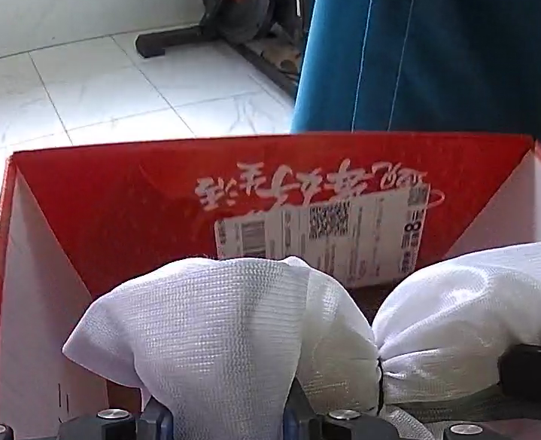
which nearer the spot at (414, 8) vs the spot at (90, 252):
the spot at (90, 252)
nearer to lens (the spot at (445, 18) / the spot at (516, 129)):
the spot at (445, 18)
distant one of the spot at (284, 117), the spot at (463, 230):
the spot at (284, 117)
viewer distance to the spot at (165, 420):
11.2 centimetres
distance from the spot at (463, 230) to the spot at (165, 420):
29.4 centimetres
